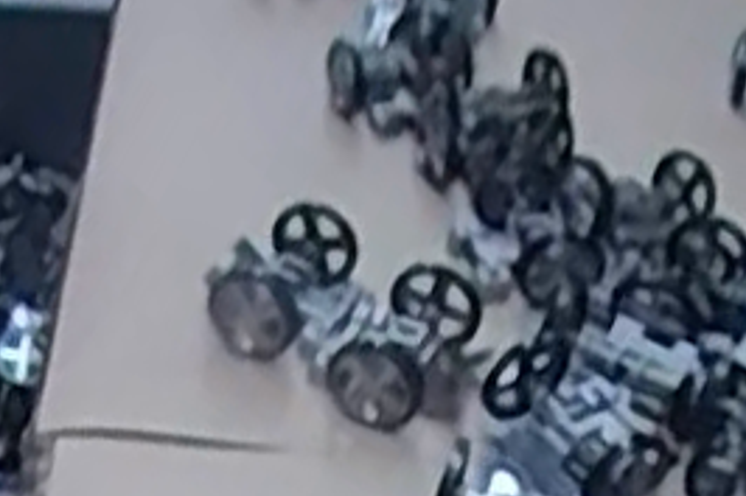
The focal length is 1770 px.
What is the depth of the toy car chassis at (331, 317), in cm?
51.4
